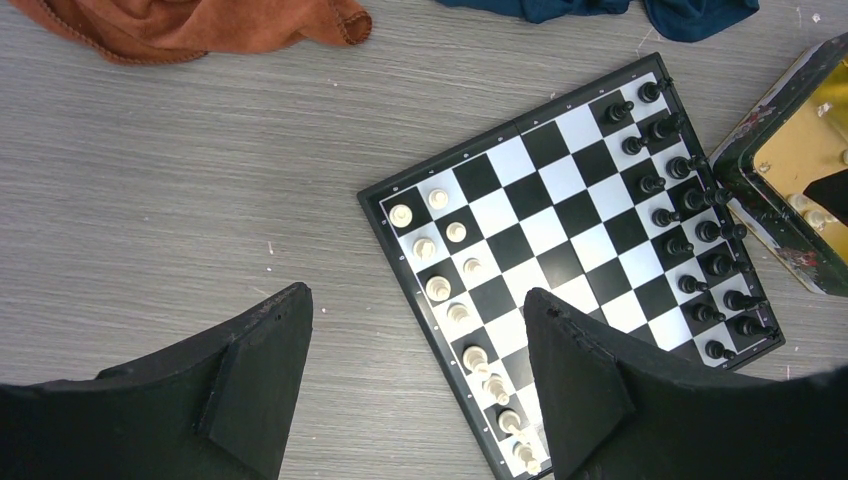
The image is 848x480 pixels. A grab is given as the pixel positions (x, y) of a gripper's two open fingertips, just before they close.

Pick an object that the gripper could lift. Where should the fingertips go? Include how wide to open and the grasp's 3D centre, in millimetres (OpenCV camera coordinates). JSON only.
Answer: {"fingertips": [[751, 347], [753, 308]], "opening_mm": 34, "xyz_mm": [284, 74, 369]}

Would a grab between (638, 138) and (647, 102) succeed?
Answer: No

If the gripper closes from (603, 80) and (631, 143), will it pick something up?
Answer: No

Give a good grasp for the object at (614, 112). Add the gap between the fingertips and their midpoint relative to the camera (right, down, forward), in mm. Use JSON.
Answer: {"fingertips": [[613, 130], [623, 94]], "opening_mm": 32, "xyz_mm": [161, -108, 356]}

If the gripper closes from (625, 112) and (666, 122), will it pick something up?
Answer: No

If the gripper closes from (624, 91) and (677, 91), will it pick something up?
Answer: Yes

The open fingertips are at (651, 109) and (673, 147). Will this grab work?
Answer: Yes

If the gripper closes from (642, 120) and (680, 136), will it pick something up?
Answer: Yes

